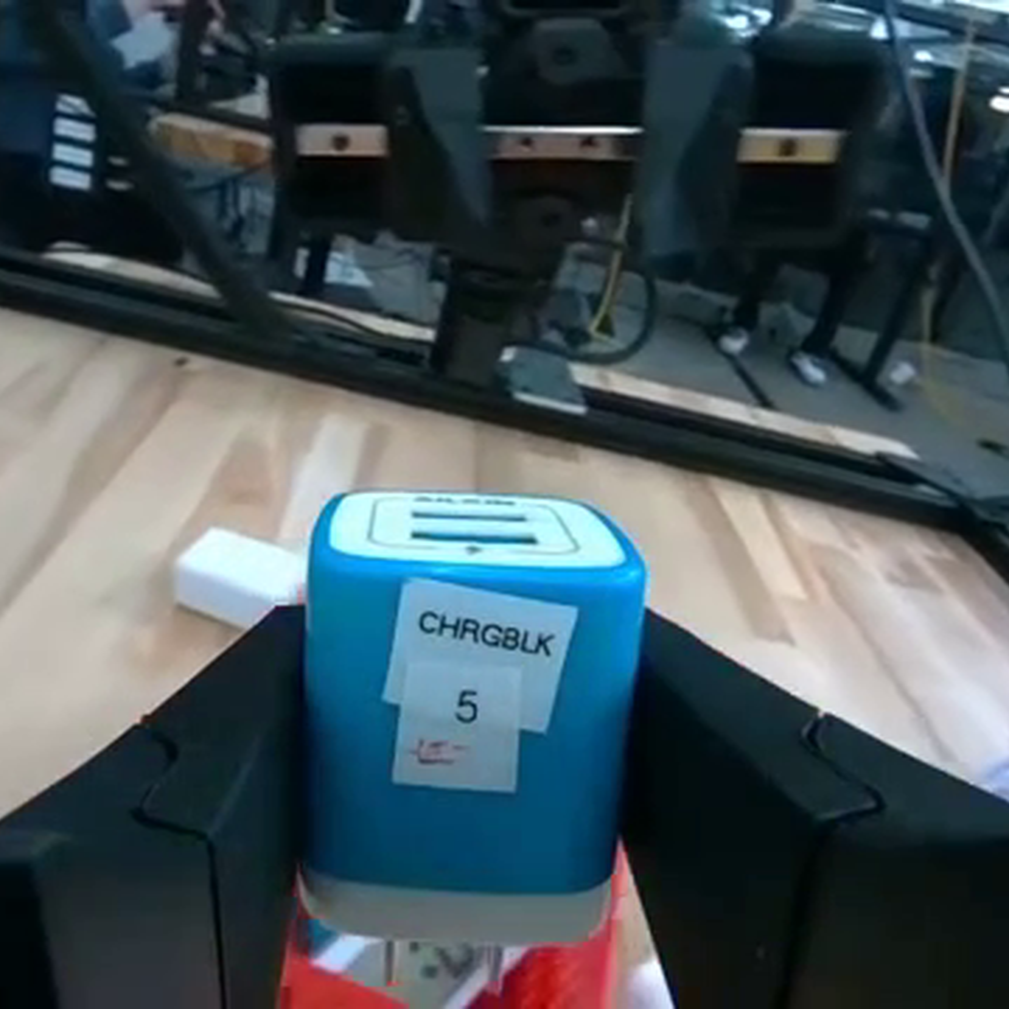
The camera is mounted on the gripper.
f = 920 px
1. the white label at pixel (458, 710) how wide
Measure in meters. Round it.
0.01 meters
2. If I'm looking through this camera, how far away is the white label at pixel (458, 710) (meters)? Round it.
0.09 meters
